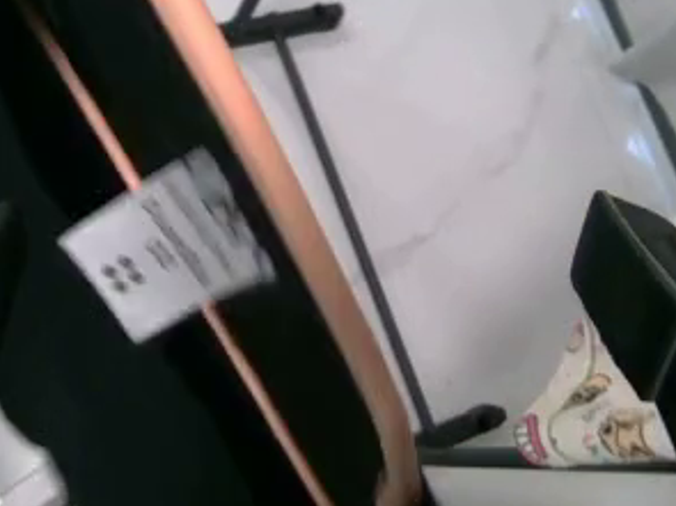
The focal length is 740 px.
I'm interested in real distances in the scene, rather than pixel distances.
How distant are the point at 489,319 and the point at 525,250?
153mm

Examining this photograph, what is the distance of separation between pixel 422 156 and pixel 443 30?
265mm

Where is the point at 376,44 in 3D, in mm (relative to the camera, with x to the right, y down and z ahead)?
(67, -374, 1344)

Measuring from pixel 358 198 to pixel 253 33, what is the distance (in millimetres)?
326

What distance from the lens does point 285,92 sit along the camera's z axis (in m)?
1.244

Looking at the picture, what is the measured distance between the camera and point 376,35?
53.13 inches

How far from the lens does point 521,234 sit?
1360 millimetres

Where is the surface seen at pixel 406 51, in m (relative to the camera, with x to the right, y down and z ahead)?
(0.121, -0.366, 1.365)

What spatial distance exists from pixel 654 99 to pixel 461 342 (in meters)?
0.664

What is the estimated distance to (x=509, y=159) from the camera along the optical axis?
4.572 feet

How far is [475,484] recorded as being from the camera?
1200mm

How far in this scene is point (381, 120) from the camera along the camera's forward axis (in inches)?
51.57

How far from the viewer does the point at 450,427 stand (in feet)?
3.850

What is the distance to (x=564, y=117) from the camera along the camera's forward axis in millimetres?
1464

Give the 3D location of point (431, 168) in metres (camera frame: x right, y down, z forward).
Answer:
(0.160, -0.148, 1.325)

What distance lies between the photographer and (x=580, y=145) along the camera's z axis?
1463mm
